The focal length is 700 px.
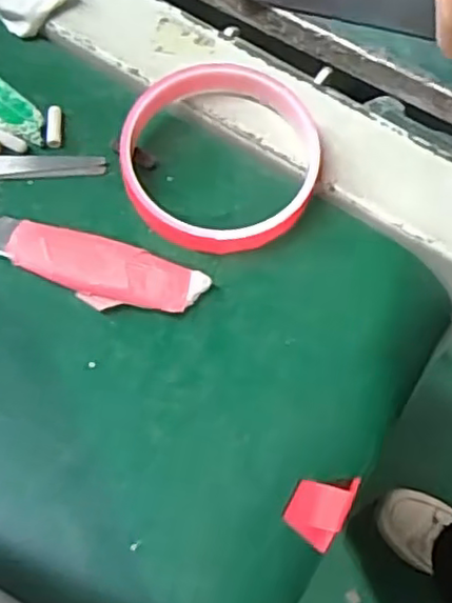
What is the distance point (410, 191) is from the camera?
1.008 ft

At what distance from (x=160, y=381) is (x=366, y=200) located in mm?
119

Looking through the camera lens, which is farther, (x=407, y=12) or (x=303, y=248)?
(x=407, y=12)

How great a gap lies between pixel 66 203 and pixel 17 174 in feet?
0.086

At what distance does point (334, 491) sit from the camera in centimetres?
26.5

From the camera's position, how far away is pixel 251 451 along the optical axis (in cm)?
26.0

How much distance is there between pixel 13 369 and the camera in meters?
0.271

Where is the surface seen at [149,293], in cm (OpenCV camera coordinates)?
(-3.0, -0.4, 27.6)

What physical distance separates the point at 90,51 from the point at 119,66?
1.8 cm

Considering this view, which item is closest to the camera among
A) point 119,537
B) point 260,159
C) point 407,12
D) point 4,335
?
point 119,537

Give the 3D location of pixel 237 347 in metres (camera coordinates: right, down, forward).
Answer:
(0.005, 0.018, 0.276)

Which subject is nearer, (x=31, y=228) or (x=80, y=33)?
(x=31, y=228)

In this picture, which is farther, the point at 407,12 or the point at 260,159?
the point at 407,12

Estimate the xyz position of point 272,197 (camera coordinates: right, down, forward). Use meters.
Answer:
(0.020, -0.046, 0.305)

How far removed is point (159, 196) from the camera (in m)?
0.306

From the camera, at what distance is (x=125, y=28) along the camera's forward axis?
13.22 inches

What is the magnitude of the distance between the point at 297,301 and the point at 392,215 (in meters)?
0.058

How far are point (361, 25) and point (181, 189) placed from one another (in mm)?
147

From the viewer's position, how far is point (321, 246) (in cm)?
29.6

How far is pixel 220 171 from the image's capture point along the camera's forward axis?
1.027 feet

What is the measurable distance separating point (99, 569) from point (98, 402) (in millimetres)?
58

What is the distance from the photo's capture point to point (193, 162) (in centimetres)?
31.5

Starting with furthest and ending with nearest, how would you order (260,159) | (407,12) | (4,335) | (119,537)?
(407,12) → (260,159) → (4,335) → (119,537)
